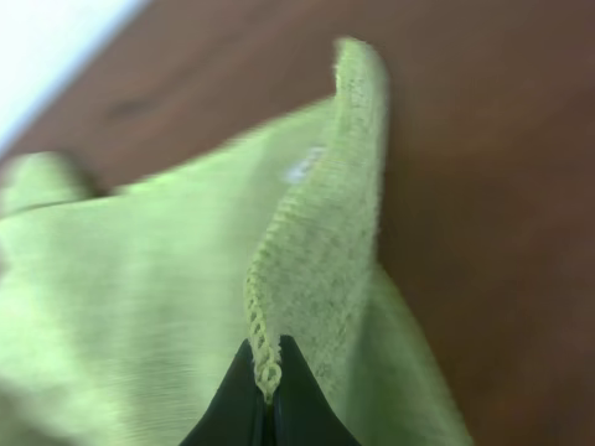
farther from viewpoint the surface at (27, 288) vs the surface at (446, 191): The surface at (27, 288).
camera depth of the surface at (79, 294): 18.2 centimetres.
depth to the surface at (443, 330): 11.9 centimetres.
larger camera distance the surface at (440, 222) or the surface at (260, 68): The surface at (260, 68).
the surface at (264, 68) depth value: 18.5 centimetres.
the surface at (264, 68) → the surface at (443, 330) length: 13.4 centimetres.
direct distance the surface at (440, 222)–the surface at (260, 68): 11.0 centimetres.
